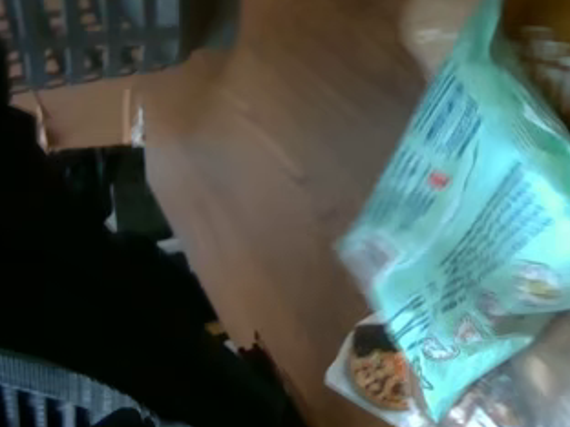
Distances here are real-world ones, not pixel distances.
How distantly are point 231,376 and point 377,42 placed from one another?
0.687 feet

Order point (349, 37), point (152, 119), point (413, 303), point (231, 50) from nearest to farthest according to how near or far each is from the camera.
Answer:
point (413, 303) < point (349, 37) < point (231, 50) < point (152, 119)

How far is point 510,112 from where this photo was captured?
133 millimetres

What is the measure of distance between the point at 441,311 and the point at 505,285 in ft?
0.111

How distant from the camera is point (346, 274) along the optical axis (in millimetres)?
354

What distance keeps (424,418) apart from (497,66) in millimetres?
151

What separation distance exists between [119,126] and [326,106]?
0.572 metres

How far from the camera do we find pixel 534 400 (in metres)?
0.173

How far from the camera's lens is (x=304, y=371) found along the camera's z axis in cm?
44.7

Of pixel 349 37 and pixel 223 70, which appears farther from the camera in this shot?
pixel 223 70

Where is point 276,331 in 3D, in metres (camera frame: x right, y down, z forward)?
(-0.005, 0.095, 0.487)

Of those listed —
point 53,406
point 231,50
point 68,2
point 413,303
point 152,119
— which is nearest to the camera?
point 53,406

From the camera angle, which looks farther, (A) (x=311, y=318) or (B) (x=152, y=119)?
(B) (x=152, y=119)

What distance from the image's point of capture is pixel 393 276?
19.8cm

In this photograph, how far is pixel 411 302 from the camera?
0.191m

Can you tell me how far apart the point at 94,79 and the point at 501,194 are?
345mm

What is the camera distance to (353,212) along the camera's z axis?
0.332 meters

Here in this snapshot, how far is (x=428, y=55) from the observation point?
0.624 feet

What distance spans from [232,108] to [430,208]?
0.341 meters

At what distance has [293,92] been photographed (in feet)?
1.236

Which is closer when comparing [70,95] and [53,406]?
[53,406]

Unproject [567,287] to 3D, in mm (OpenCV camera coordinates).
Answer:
(64, 17, 127)

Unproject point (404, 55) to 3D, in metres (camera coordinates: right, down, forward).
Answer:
(0.054, -0.071, 0.263)
